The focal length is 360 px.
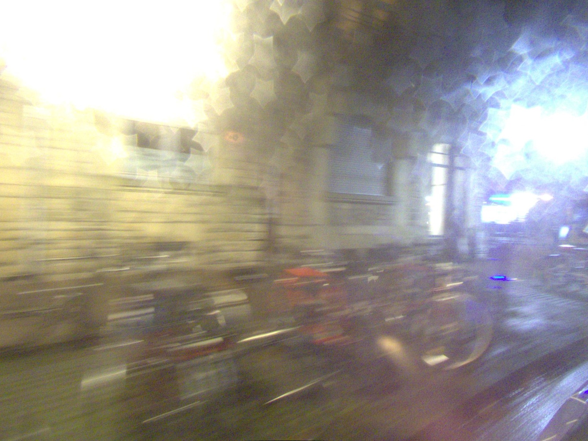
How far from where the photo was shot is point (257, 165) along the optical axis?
7869 mm

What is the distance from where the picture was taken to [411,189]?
10219 mm

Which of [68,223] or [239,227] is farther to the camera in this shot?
[239,227]

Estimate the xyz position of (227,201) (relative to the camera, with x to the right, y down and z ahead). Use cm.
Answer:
(-135, -38, 737)

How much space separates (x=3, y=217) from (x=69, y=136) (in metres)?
1.48

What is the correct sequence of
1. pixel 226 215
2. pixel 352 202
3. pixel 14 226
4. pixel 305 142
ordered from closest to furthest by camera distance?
1. pixel 14 226
2. pixel 226 215
3. pixel 305 142
4. pixel 352 202

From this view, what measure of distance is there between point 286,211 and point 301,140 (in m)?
1.64

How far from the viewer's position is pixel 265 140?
317 inches

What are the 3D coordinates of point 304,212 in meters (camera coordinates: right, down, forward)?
(0.25, -0.17, 8.62)

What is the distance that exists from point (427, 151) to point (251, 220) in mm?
5770

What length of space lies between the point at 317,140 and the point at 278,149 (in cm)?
111

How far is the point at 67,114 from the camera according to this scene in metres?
5.62

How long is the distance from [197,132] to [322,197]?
3.25 metres

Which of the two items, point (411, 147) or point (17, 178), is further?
point (411, 147)

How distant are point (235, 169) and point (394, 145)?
477cm

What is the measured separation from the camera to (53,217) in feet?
18.3

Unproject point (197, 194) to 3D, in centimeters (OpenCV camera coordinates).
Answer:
(-187, -48, 702)

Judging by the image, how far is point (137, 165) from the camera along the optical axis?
661 cm

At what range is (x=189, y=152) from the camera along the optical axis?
720cm

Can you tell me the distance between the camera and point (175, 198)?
265 inches

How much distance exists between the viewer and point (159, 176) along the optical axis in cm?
686

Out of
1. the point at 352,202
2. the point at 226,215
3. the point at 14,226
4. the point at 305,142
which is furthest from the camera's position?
the point at 352,202

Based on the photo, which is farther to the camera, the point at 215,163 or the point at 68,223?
the point at 215,163
